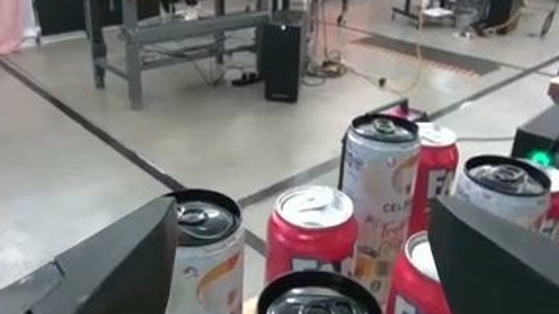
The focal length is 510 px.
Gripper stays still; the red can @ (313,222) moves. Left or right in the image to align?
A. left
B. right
A. left
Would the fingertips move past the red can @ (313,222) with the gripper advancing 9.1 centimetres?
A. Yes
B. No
B. No
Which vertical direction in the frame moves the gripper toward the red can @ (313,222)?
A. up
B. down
B. down
